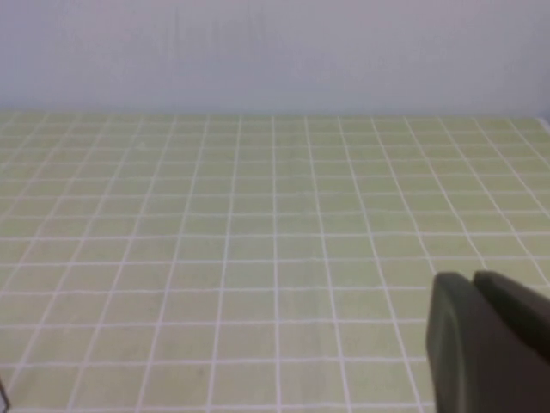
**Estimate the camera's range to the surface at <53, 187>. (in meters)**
0.612m.

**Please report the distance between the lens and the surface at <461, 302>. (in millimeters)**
101mm.

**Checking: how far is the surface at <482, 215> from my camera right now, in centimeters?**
55.2cm.

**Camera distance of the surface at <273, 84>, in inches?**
29.5in.

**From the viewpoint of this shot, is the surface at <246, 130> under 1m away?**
Yes.

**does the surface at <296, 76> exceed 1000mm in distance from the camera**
No.

